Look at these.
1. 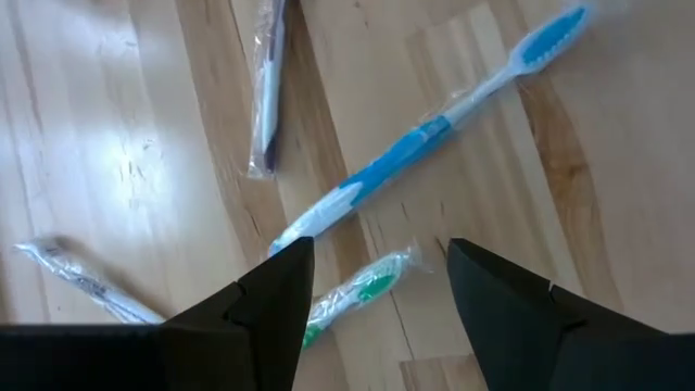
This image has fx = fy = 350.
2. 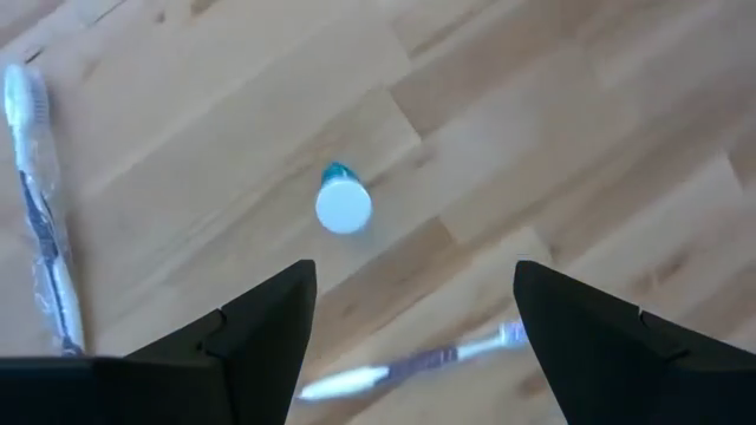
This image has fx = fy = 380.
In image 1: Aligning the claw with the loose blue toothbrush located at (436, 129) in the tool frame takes 3.0 cm right and 2.9 cm up.
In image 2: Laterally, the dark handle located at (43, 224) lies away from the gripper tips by 20.7 cm left.
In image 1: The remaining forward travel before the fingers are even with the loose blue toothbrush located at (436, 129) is 6.7 cm.
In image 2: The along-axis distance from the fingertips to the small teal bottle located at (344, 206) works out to 5.1 cm.
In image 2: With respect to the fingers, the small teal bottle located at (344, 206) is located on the left.
